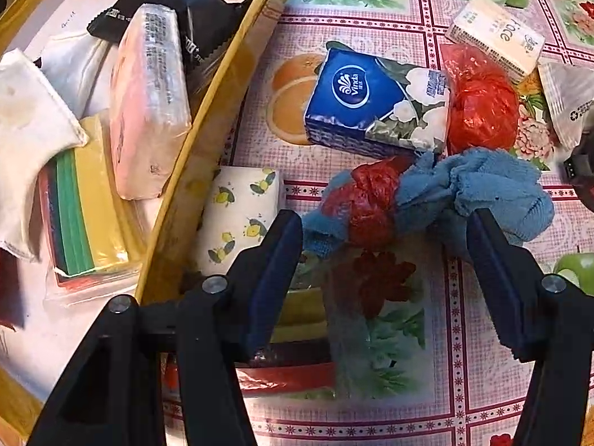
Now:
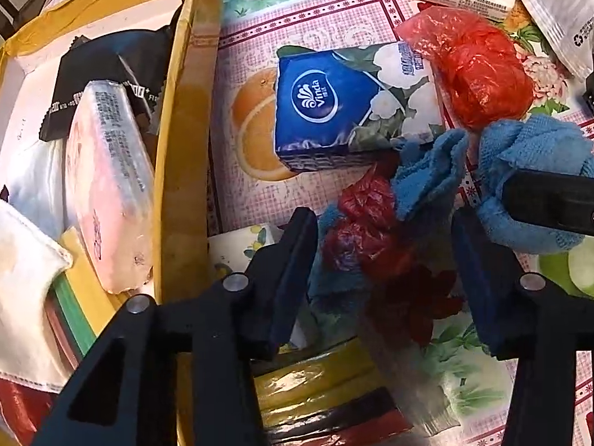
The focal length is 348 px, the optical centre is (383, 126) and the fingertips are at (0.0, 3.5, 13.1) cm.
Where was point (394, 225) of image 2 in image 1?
[391, 206]
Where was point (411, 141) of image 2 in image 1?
[418, 147]
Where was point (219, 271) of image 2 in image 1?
[224, 194]
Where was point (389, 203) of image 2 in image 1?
[393, 188]
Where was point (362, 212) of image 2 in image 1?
[368, 185]
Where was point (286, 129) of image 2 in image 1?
[320, 103]
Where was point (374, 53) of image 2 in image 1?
[408, 70]
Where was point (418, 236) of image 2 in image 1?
[402, 225]
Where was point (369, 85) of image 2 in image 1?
[397, 92]
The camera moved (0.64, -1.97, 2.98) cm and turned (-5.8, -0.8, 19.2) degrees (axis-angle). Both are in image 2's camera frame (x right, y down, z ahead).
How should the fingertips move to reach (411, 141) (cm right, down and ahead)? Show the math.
In image 1: (418, 147)
Lens distortion: small
Corrected for the turn = (418, 147) rotated by (5.8, 0.8, -19.2) degrees = (422, 99)
Shift in y = 99 − 141 = -42 px
Pixels from centre = 99 − 126 = -27 px
Depth = (focal length × move down − pixels from centre × move ahead) ÷ shift = (348 × (-1.97) − (-27) × 2.98) ÷ (-42) = (-685.56 − (-80.46)) ÷ (-42) = -605.1 ÷ (-42) = 14.4 cm
Right of the camera = (x − centre x) × depth ÷ focal length = (411 − 383) × 14.4 ÷ 348 = 1.2 cm
Down from the camera = (y − centre y) × depth ÷ focal length = (141 − 126) × 14.4 ÷ 348 = 0.6 cm
Offset = (right, down, depth) − fingertips = (1.2, 0.6, 14.4) − (0.0, 3.5, 13.1) = (1.2, -2.9, 1.3) cm
If I closed now, would that point be between the fingertips? no
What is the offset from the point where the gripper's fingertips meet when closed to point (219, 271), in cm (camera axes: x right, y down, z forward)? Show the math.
In image 1: (224, 194)
Lens distortion: too large to triangulate
Estimated depth ≈ 11.8 cm
Right of the camera ≈ -6.5 cm
Down from the camera ≈ 5.7 cm
Offset = (right, down, depth) − fingertips = (-6.5, 5.7, 11.8) − (0.0, 3.5, 13.1) = (-6.5, 2.2, -1.3) cm
If I closed now, would that point be between the fingertips? no
